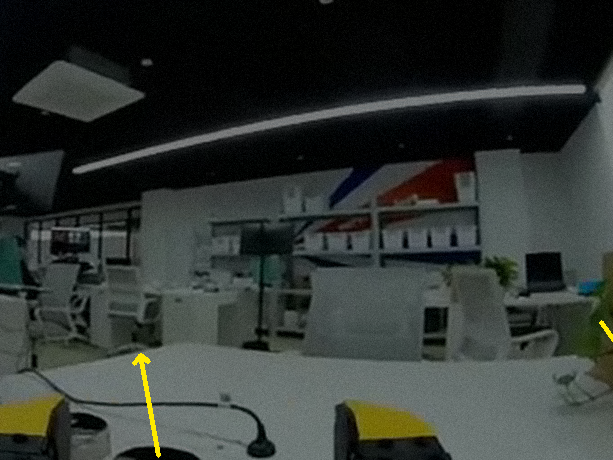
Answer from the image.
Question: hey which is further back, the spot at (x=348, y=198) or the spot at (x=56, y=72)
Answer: The spot at (x=348, y=198) is more distant.

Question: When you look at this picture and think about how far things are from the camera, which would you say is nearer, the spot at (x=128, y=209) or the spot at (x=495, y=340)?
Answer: That's the spot at (x=495, y=340).

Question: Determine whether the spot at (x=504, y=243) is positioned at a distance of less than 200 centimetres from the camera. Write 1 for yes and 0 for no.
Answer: 0

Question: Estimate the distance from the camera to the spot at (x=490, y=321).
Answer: Roughly 167 centimetres.

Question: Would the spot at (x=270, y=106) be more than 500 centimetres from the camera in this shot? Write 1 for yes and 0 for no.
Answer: 0

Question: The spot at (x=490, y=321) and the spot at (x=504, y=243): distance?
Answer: Best guess: 318 centimetres.

